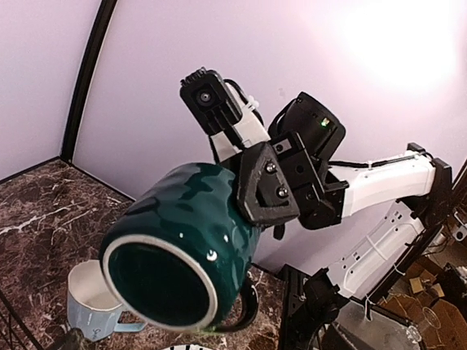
Question: Should the camera swing left or right to carry the cup away from the centre of the view? Return JSON.
Answer: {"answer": "right"}

Question: Of the statements the dark green mug is nearer or the cup is nearer, regarding closeness to the lens, which one is an error? Return JSON.
Answer: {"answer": "the cup is nearer"}

Question: If this photo were flipped top-to-bottom, on which side of centre would the cup be: left or right? Return JSON.
Answer: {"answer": "left"}

Question: If someone said the cup is nearer the camera than the dark green mug, would they be wrong or right? Return JSON.
Answer: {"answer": "wrong"}

